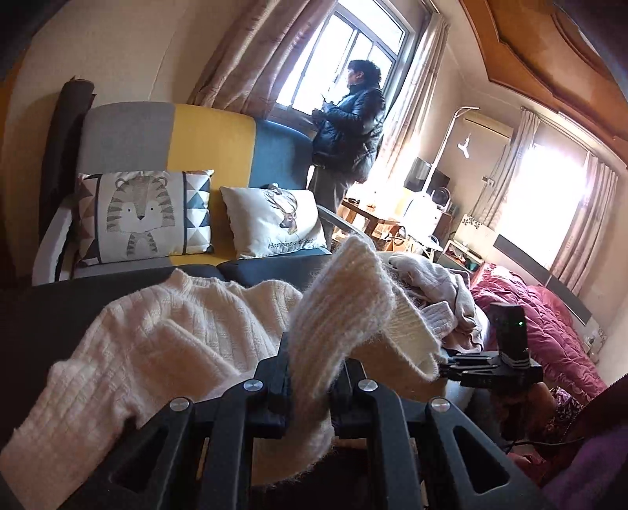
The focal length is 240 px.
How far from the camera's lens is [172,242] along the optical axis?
0.723 m

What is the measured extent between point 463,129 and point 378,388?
3.561m

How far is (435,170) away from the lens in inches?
89.01

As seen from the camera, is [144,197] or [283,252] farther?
[283,252]

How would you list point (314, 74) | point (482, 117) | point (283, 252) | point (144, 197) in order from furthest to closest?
point (482, 117) → point (314, 74) → point (283, 252) → point (144, 197)

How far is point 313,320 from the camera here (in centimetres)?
9.4

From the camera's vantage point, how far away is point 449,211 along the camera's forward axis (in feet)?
8.917

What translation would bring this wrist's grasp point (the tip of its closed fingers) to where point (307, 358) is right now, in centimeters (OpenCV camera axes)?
(-0.1, 0.0, -4.2)

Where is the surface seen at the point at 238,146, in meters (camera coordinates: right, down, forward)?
(-0.305, -0.530, 0.901)

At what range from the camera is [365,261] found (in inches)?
3.74

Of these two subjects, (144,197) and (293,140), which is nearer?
(144,197)

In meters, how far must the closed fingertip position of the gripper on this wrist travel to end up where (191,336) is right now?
0.237

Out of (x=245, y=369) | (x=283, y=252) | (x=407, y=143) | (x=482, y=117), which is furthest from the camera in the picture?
(x=482, y=117)

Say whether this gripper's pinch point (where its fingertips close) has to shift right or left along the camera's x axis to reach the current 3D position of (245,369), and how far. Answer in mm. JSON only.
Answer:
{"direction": "left", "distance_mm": 89}

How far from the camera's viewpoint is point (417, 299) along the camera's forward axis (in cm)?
63.1

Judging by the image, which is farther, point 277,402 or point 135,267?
point 135,267

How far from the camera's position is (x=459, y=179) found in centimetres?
253.9

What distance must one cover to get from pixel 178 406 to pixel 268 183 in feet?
3.702

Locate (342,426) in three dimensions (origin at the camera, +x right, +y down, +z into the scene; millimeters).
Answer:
(10, 51, 64)

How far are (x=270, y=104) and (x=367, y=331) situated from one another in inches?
48.36

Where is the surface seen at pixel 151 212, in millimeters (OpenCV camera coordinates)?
(-521, -189, 648)

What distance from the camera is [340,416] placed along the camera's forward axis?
0.226ft

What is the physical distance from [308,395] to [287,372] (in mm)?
13

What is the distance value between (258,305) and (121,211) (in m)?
0.597

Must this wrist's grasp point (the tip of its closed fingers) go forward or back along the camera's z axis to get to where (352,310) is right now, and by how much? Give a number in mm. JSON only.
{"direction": "back", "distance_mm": 41}

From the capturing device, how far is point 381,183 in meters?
1.784

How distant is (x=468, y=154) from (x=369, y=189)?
1.950 meters
